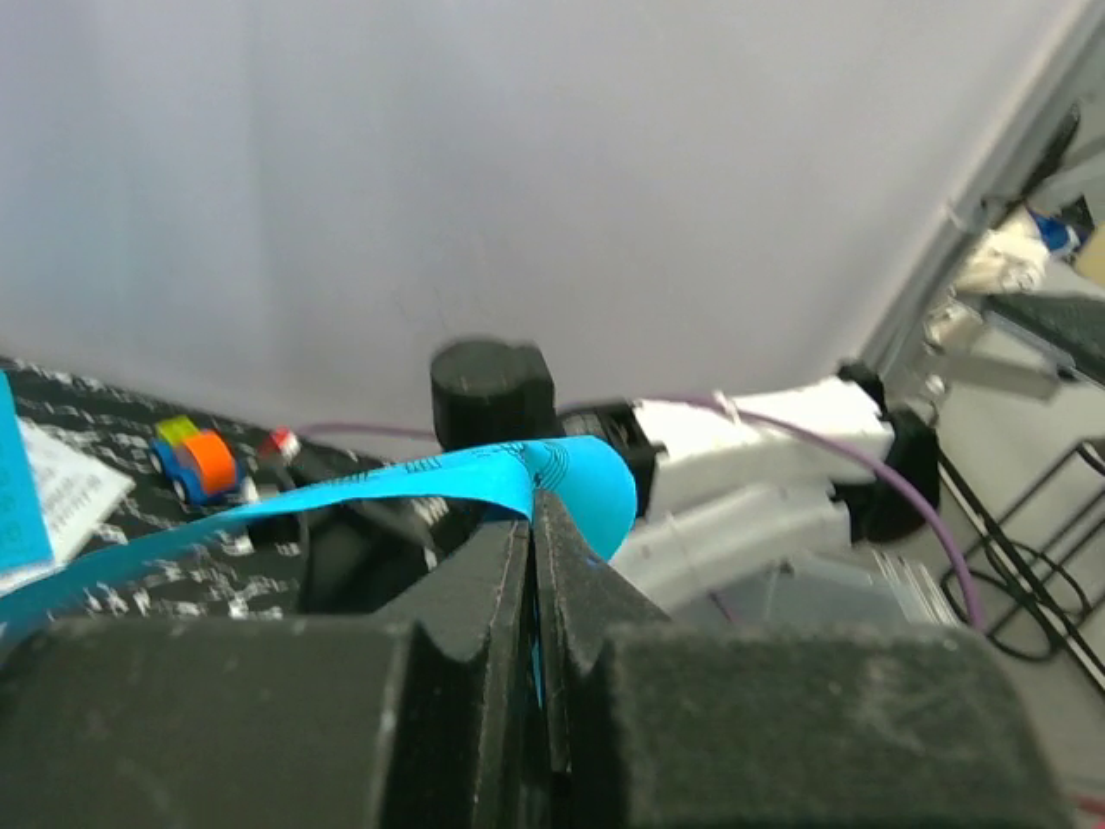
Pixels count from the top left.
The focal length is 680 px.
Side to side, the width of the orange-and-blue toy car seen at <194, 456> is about 7 centimeters.
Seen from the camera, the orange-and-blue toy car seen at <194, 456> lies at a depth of 66 centimeters.
